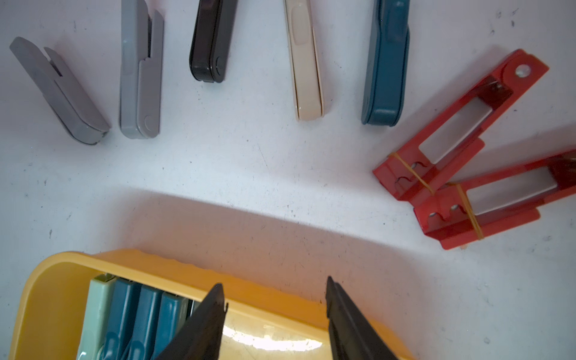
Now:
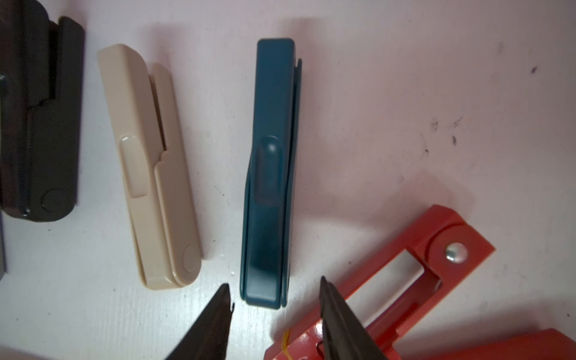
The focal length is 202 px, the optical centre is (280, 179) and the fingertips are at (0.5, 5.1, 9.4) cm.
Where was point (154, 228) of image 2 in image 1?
[310, 66]
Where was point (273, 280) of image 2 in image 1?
[396, 95]
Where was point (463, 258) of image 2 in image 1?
[527, 74]
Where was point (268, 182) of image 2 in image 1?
[393, 33]
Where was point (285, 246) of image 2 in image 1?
[404, 77]
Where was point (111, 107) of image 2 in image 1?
out of view
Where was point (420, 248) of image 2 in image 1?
[496, 73]
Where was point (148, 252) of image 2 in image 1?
[303, 85]
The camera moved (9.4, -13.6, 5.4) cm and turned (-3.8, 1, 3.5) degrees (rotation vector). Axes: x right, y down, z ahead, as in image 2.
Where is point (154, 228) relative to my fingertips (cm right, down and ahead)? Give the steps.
In image 1: (310, 66)
Lens distortion: small, but non-square pixels can throw off triangulation
Depth ≈ 12.2 cm
Right of the camera ≈ -7.6 cm
Down from the camera ≈ 2.7 cm
Offset = (right, down, depth) - fingertips = (-7.6, 2.7, 12.2) - (0.5, 5.1, 9.4) = (-8.1, -2.4, 2.8) cm
Between the fingers? no
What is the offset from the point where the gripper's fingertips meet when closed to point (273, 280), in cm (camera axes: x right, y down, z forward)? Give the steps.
In image 1: (396, 95)
Lens distortion: small
Without the rotation = (396, 95) rotated by (3.8, -1, -3.5) degrees = (389, 73)
Disparity in y = 73 - 280 = -207 px
Pixels from centre = 73 - 179 = -106 px
Depth = (focal length · move down - pixels from centre · move ahead) / disparity = (202 · (-13.6) - (-106) · 5.4) / (-207) = (-2747.2 - (-572.4)) / (-207) = -2174.8 / (-207) = 10.5 cm
Right of the camera ≈ -0.4 cm
Down from the camera ≈ 4.9 cm
Offset = (right, down, depth) - fingertips = (-0.4, 4.9, 10.5) - (0.5, 5.1, 9.4) = (-0.9, -0.2, 1.1) cm
Between the fingers? maybe
